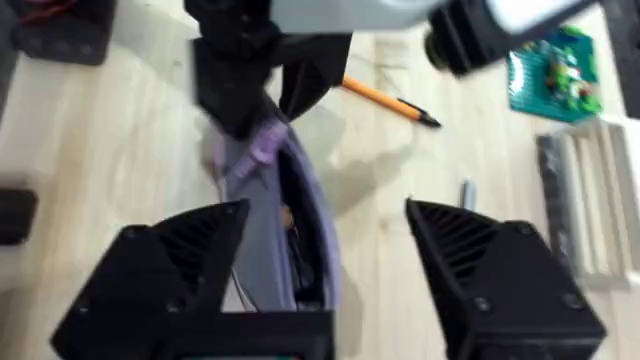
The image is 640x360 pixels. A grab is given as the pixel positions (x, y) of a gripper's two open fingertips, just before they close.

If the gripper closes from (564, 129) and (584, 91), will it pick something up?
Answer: No

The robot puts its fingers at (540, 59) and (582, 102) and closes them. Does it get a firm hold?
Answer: No

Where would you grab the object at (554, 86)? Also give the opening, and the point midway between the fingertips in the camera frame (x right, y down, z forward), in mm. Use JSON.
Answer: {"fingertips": [[548, 94], [584, 73]], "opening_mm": 88, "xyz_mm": [349, -132, 526]}

